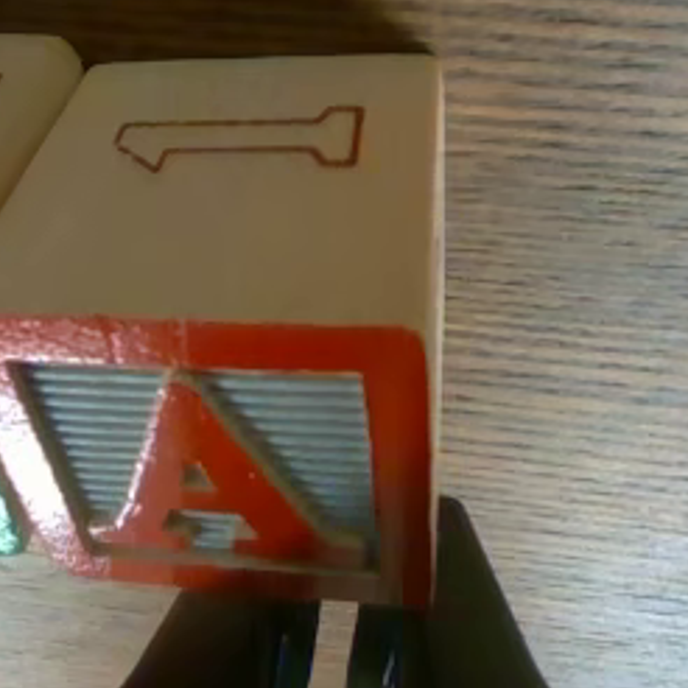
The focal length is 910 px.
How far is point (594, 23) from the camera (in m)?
0.069
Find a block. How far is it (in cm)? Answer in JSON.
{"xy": [188, 325], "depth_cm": 5.2}
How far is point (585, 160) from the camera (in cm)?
7.7
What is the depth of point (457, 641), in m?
0.064
